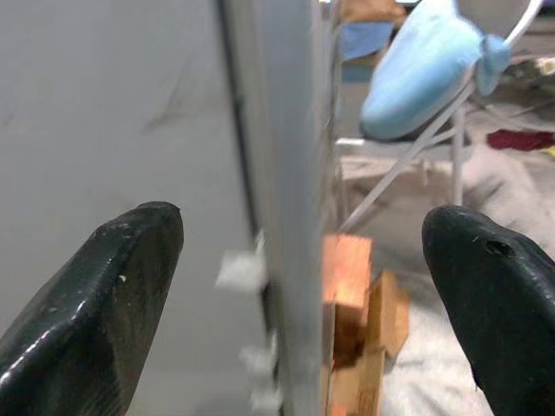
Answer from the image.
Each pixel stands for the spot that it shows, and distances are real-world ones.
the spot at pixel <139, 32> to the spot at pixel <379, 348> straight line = 84.1 centimetres.
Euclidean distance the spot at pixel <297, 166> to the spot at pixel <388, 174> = 76.6 centimetres.
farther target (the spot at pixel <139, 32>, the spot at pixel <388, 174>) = The spot at pixel <388, 174>.
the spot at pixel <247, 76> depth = 17.5 centimetres.
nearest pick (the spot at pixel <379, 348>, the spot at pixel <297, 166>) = The spot at pixel <297, 166>.
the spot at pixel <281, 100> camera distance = 18.4 centimetres.
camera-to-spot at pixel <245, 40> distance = 16.4 centimetres.
